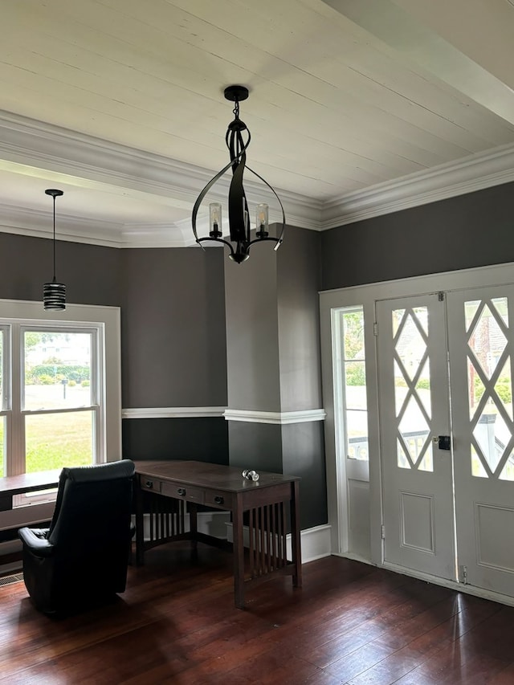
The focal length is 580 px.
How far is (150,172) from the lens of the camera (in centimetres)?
365

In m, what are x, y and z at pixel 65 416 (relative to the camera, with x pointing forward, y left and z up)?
(4.94, 1.64, -0.63)

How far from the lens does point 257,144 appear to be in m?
3.44

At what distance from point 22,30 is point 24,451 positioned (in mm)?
3347

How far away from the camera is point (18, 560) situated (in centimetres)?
443

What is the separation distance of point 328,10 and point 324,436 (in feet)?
10.7

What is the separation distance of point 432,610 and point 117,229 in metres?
3.88

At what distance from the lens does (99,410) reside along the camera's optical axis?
5098mm

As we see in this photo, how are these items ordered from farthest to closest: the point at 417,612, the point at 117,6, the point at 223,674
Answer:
the point at 417,612, the point at 223,674, the point at 117,6

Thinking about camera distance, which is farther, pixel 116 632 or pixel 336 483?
pixel 336 483

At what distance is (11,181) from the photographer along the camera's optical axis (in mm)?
3936

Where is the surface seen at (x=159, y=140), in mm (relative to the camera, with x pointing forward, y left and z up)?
(3340, 566, 1173)

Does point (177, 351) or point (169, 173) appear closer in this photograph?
point (169, 173)

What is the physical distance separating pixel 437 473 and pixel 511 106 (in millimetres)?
2523

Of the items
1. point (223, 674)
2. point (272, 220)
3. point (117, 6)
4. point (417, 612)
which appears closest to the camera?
point (117, 6)

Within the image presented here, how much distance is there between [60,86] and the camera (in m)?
2.69

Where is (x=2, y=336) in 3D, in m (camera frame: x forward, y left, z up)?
(4.62, 2.04, 0.05)

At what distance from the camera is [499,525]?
3662 millimetres

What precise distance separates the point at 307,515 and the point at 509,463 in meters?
1.63

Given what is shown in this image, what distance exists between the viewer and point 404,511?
4188 mm

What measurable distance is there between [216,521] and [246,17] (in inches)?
159

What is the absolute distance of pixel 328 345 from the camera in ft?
15.5
